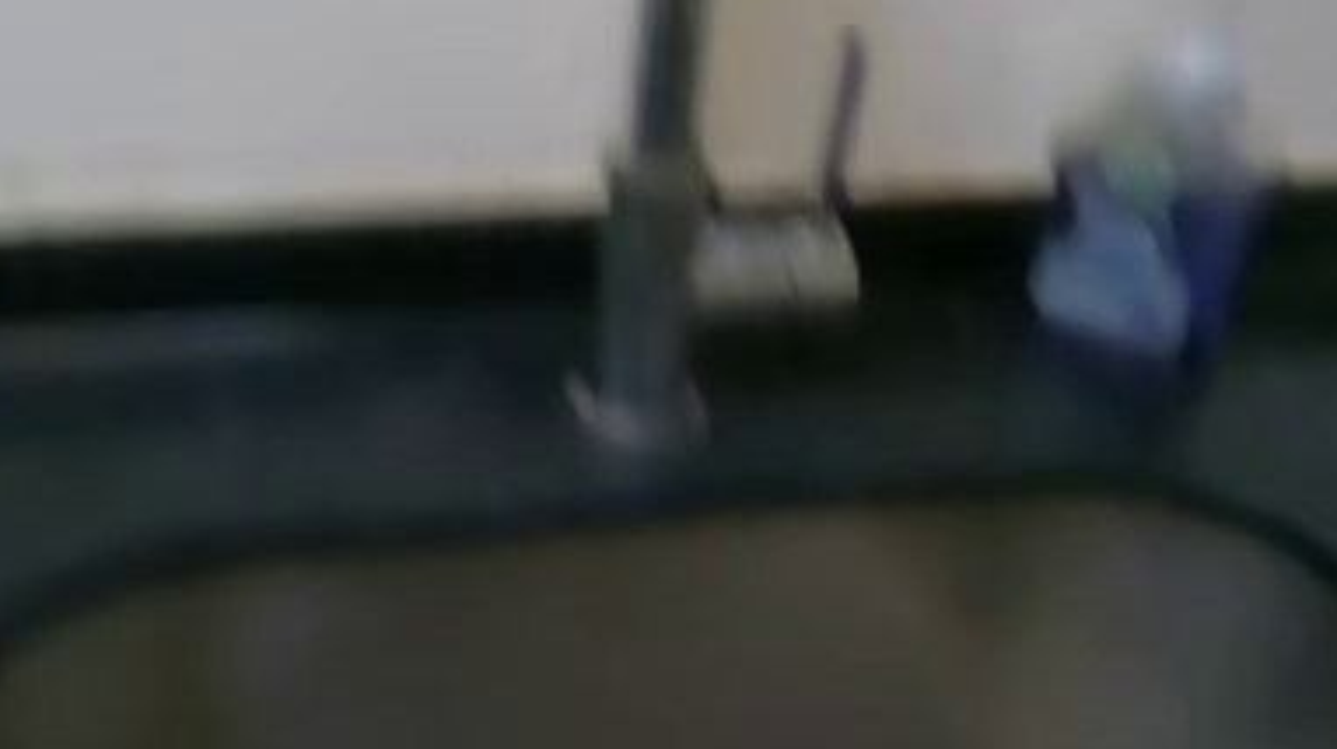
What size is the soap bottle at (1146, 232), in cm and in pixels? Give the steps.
Real size: about 12.3 cm
Endpoints: (1116, 353), (1196, 34)
Apparent size = sqrt((1196 - 1116)^2 + (353 - 34)^2) = 329 px
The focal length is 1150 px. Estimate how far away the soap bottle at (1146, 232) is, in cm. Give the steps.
Distance from the camera = focal length * real size / apparent size = 1150 * 12.3 / 329 = 43.0 cm
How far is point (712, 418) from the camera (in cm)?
42.2
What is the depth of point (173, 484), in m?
0.373
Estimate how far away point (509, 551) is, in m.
0.374
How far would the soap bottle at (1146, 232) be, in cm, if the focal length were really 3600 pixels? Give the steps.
Distance from the camera = focal length * real size / apparent size = 3600 * 12.3 / 329 = 134.6 cm
